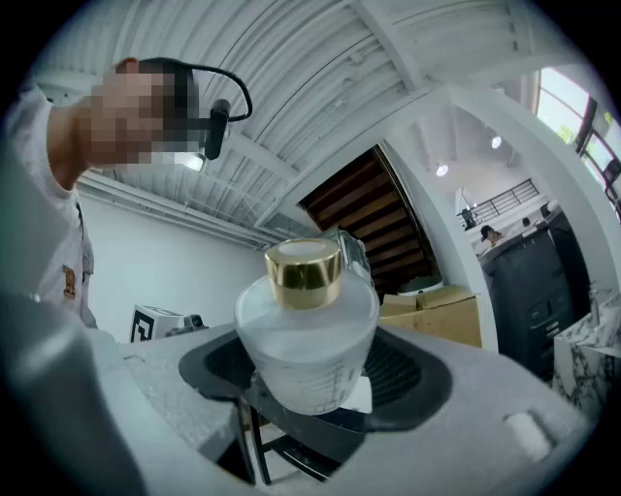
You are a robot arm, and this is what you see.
> Looking at this photo, what's the depth of the spot at pixel 292,191, in metres? Roughly is fine.
About 1.8 metres
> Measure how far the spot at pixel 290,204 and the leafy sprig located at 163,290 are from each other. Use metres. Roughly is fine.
Not in frame
> Locate a bottle with one point.
306,335
